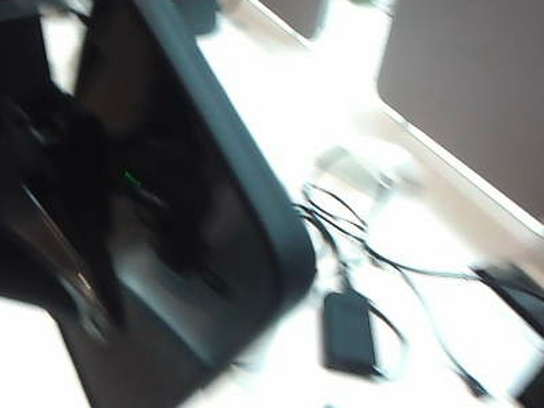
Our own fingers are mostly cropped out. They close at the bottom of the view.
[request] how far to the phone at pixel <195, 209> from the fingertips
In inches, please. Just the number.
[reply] 1.6
